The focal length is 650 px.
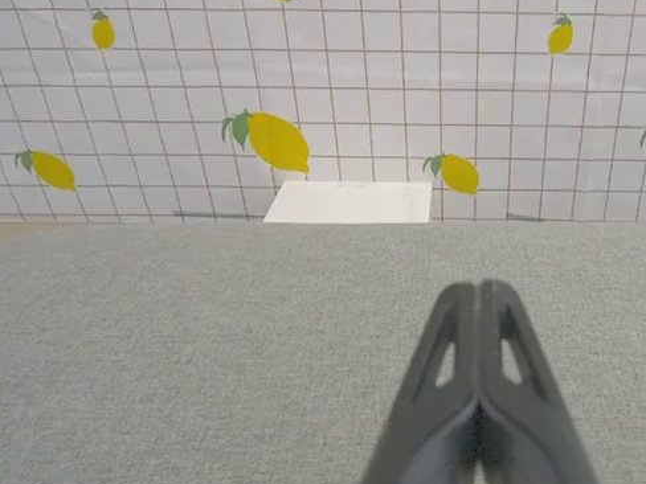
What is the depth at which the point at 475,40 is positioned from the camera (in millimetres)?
838

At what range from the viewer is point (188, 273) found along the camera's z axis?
1.380 ft

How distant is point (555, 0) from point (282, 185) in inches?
18.34

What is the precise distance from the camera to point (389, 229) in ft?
1.425

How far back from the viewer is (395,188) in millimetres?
958

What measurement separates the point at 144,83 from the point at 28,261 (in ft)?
1.828

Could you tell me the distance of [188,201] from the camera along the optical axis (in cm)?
106.0

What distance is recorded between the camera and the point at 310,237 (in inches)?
17.33

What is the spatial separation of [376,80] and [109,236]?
51.9cm

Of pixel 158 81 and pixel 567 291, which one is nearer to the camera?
pixel 567 291

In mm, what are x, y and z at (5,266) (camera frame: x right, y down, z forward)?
(-198, 16, 459)

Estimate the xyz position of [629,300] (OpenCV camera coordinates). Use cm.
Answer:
(16.7, 3.2, 33.3)

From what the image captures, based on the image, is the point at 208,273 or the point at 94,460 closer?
the point at 94,460

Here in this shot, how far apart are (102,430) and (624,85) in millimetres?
779

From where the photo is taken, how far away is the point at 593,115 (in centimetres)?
85.7

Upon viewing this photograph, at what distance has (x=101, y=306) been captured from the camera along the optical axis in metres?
0.401

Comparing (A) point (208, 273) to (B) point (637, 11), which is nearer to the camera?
(A) point (208, 273)

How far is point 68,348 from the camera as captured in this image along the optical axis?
36.8 centimetres

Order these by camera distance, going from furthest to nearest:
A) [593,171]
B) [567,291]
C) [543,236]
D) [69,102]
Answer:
[69,102]
[593,171]
[543,236]
[567,291]

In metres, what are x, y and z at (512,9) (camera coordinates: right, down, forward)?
(0.241, -0.299, 0.808)

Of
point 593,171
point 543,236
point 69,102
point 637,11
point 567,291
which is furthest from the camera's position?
point 69,102

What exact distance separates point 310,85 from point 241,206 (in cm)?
22.7

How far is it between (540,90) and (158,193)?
1.951 ft
